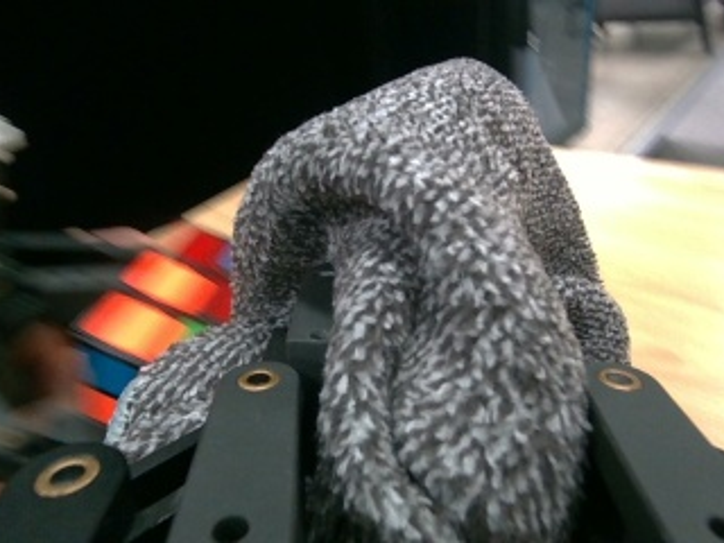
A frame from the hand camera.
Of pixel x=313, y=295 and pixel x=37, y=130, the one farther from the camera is pixel x=37, y=130.
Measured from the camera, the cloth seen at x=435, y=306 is 7.1 cm away.
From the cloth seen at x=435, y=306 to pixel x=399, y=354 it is 0.9 cm.
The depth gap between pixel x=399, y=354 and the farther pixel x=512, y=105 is 2.5 cm.
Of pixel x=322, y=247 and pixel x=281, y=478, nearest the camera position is pixel x=281, y=478.
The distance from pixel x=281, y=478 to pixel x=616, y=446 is 4.2 cm.
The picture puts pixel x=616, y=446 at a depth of 6.1 cm.
